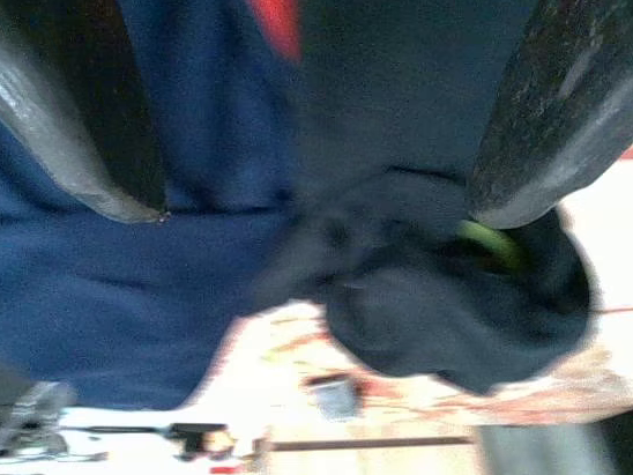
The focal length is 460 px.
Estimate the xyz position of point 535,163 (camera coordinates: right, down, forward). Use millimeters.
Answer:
(35, -12, 75)

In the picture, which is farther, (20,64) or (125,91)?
(125,91)

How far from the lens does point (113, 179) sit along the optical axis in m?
0.074

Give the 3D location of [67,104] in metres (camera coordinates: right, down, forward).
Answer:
(-0.033, -0.018, 0.060)

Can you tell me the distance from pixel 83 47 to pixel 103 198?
0.078 ft

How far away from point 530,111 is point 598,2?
0.061 feet

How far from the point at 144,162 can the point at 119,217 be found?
0.038 feet

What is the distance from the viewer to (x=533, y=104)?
0.076 meters

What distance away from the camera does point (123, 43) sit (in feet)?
0.249

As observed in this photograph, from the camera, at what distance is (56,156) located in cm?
6.5

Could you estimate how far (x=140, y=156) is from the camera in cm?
8.4

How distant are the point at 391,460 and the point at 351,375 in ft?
2.231

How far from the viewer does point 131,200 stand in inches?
3.24

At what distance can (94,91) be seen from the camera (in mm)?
65

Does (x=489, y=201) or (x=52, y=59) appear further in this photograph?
(x=489, y=201)

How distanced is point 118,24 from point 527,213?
0.076 m

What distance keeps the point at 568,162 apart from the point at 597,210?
19.6cm

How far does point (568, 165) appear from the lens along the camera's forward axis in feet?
0.225

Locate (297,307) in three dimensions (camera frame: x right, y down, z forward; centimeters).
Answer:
(-1.3, 4.9, 31.8)

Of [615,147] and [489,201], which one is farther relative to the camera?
[489,201]

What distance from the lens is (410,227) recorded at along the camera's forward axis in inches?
8.64
